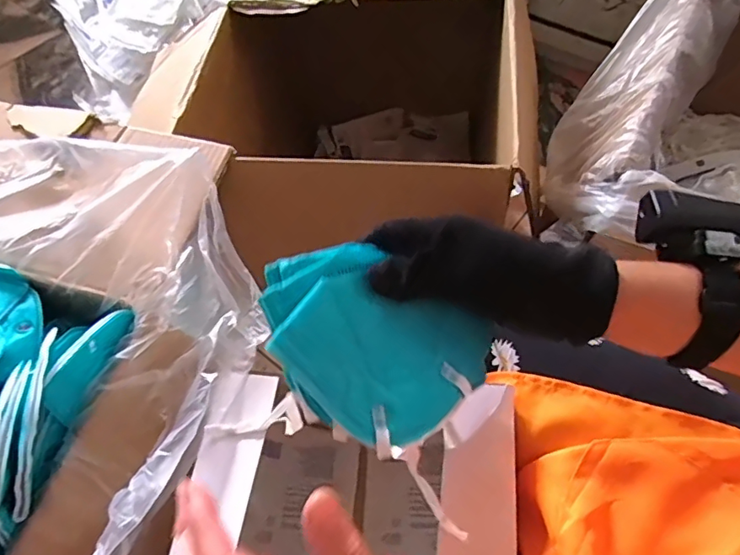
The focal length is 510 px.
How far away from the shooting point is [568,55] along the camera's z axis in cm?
129.4

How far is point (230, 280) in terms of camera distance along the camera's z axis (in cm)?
51.2

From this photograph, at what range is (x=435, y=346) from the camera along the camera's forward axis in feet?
1.002

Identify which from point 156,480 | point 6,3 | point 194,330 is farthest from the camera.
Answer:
point 6,3

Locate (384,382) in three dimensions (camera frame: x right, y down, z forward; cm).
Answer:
(0.9, 6.1, 29.3)

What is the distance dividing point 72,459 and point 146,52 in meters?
0.805

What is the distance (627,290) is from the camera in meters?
0.291

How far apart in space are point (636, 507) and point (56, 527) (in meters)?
0.440

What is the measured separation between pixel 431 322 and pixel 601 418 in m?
0.197

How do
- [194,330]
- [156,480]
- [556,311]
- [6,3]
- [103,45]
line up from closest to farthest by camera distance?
1. [556,311]
2. [156,480]
3. [194,330]
4. [103,45]
5. [6,3]

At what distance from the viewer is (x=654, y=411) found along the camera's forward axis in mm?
394

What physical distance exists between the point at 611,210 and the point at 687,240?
24.1 centimetres

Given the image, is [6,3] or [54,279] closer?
[54,279]

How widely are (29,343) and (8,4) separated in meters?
1.789

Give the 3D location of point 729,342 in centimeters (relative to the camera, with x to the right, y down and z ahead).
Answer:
(21.3, 3.8, 29.5)

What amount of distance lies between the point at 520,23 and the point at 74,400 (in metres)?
0.800

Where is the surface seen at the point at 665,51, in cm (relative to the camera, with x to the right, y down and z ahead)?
(37.0, -28.2, 62.3)

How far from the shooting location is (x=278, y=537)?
0.538 meters

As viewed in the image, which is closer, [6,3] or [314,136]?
[314,136]

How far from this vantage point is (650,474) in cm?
37.2

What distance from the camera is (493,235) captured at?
299 millimetres

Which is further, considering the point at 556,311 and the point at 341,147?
the point at 341,147

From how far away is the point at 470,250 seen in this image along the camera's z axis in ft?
0.990
